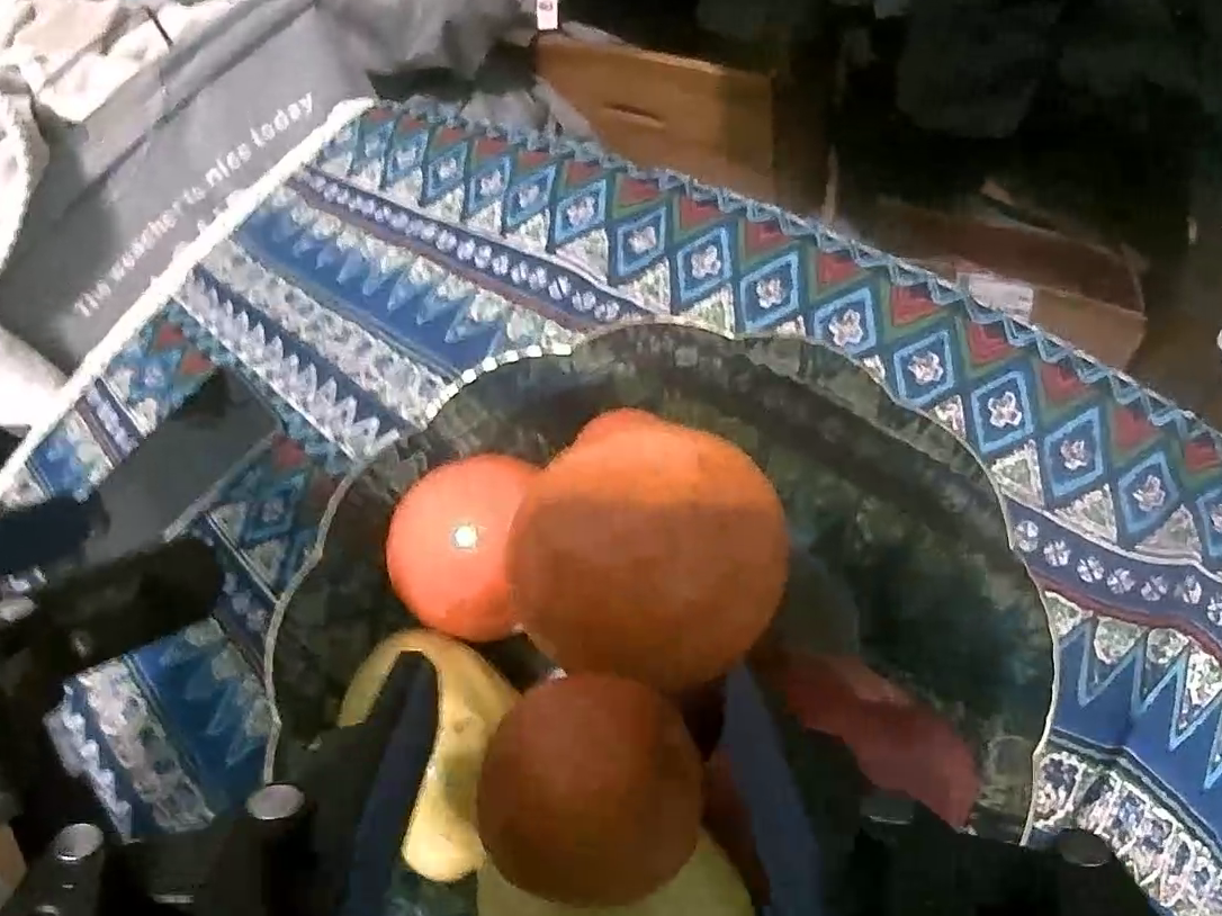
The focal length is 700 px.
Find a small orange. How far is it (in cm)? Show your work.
Position in the image: (448, 526)
Edges: (444, 633), (468, 458)
Size in the image = √((468 − 444)² + (633 − 458)²) = 177 px
True size ≈ 5.6 cm
Depth = focal length × true size ÷ size in the image = 700 × 5.6 ÷ 177 = 22.1 cm
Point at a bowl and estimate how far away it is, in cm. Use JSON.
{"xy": [891, 505], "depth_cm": 21.7}
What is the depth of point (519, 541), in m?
0.15
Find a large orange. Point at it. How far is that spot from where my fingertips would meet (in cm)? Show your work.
Where the fingertips would meet: pixel (584, 691), depth ≈ 12.9 cm
Large orange: pixel (648, 550), depth ≈ 13.0 cm
Ahead = object depth − fingertip depth = 13.0 − 12.9 = 0.1 cm
Right of the fingertips ≈ 1.2 cm
Down from the fingertips ≈ -2.7 cm
Straight-line distance = √(ahead² + right² + down²) = √(0.1² + 1.2² + (-2.7)²) = 3.0 cm
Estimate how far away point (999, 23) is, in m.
0.29
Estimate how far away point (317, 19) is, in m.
0.39
